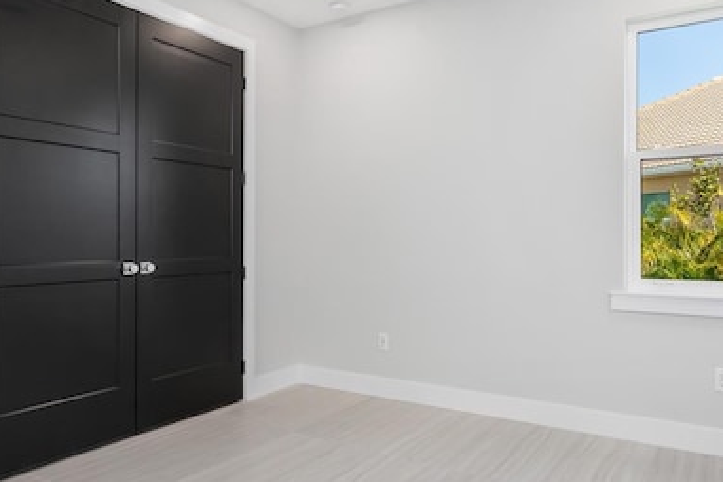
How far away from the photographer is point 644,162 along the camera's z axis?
10.9 ft

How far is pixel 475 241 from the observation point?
3754mm

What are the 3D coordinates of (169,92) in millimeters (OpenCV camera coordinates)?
(-1111, -862, 3407)

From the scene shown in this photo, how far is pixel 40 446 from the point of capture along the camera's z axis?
2.76 meters

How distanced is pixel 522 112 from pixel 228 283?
2109 mm

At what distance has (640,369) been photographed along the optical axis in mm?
3247

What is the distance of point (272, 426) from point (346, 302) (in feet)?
3.63

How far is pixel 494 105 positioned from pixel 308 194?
4.95 feet

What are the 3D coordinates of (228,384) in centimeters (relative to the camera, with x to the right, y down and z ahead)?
(-86, 93, 384)

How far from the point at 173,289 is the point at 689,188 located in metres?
2.90

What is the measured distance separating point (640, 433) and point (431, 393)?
1.23 meters

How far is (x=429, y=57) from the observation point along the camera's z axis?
3.91 m

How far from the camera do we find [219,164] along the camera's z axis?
375cm

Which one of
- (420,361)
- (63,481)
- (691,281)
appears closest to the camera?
(63,481)

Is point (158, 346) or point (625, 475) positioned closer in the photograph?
point (625, 475)

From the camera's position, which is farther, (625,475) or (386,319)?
(386,319)

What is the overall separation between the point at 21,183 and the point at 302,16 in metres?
2.33

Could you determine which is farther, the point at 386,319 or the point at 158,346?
the point at 386,319

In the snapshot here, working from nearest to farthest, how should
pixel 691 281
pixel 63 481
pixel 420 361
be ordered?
pixel 63 481 → pixel 691 281 → pixel 420 361

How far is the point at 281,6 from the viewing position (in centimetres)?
403

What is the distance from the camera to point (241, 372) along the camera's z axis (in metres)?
3.94

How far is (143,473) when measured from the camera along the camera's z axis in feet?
9.02

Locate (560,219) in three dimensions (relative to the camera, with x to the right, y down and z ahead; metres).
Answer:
(1.13, -0.13, 3.46)
